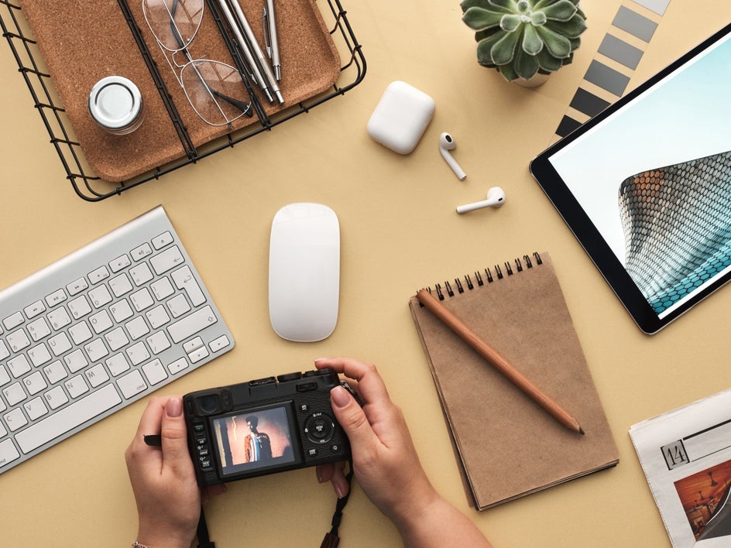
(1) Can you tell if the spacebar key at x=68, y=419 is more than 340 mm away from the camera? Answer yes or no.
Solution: yes
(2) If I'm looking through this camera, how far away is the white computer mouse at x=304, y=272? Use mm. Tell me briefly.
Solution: Depth: 663 mm.
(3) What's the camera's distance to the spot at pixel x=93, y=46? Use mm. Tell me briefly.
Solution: Roughly 662 mm.
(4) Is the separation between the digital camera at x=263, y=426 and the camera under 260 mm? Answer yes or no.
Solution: no
